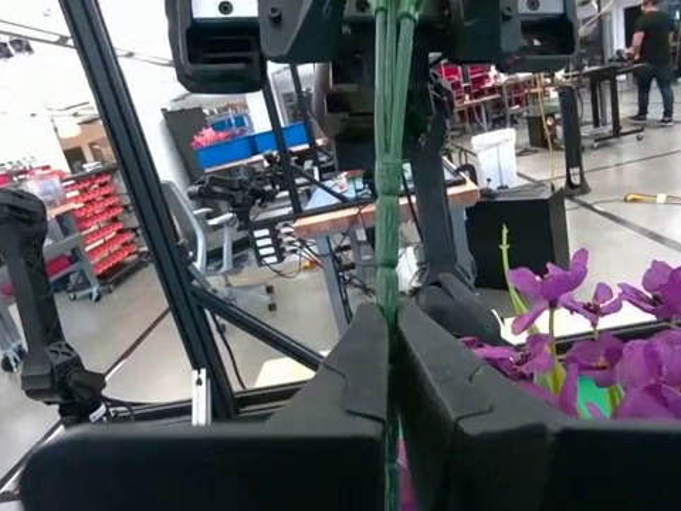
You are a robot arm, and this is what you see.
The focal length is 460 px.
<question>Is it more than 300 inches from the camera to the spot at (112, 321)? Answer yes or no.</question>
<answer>no</answer>
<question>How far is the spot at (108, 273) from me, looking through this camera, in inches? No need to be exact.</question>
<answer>189 inches</answer>
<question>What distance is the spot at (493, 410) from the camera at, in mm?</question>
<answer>61 millimetres</answer>
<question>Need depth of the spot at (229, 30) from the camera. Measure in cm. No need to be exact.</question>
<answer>18 centimetres</answer>
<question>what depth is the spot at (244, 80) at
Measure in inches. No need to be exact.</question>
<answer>7 inches</answer>
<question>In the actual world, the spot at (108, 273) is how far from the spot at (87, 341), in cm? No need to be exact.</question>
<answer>139 centimetres</answer>
